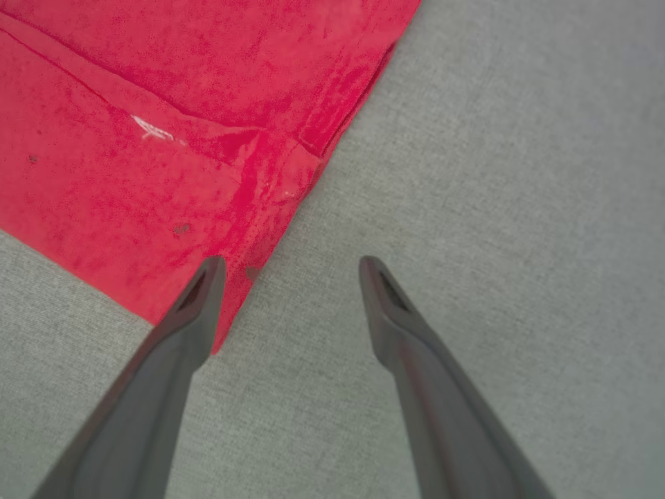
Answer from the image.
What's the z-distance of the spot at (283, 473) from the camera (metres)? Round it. 0.17 metres
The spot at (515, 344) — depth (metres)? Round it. 0.19 metres
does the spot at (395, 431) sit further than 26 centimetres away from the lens Nope
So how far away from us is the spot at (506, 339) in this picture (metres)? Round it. 0.18 metres
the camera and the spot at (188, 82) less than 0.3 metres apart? Yep
